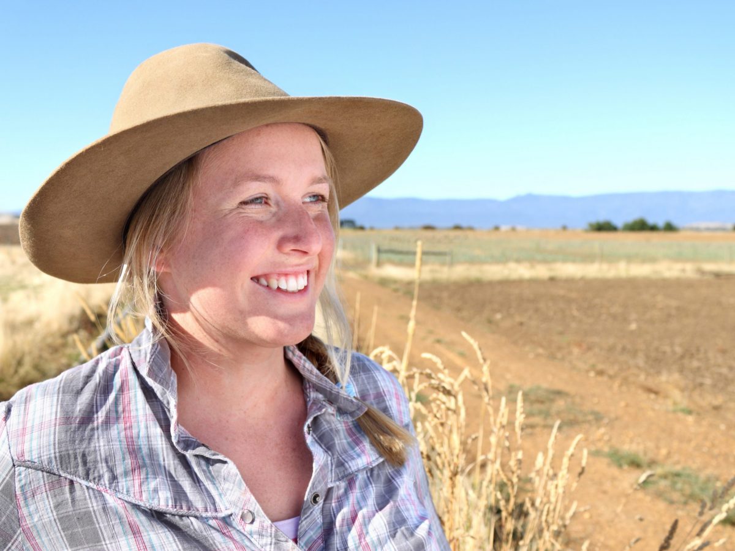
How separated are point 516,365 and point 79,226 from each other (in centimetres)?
782

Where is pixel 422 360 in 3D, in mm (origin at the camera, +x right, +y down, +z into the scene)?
(677, 1048, 7809)

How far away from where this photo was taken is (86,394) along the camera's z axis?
1272mm

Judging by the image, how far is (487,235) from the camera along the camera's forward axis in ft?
232

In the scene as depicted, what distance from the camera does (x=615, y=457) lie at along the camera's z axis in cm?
544

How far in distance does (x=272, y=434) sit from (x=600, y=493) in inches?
159

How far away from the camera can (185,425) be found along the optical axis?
1.39m

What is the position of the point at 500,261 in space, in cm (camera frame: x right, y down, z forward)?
(642, -70, 3061)

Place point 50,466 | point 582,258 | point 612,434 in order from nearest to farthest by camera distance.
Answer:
point 50,466
point 612,434
point 582,258

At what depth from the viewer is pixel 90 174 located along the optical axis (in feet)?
4.38

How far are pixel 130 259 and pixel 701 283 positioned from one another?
25249 millimetres

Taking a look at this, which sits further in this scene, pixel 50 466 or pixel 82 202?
pixel 82 202

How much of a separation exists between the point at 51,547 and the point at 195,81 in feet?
3.09

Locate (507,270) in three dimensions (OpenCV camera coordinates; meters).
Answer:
(5.86, -0.19, 26.48)

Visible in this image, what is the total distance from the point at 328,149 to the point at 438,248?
40142mm

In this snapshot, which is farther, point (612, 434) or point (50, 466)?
point (612, 434)

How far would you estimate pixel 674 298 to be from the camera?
60.0ft

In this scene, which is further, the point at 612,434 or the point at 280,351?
the point at 612,434

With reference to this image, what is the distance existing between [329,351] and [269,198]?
0.49 metres

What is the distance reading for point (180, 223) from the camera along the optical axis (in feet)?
4.50

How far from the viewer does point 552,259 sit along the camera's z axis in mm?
32688

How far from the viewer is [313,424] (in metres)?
1.48

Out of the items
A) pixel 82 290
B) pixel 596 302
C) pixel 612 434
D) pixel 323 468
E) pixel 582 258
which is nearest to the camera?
pixel 323 468
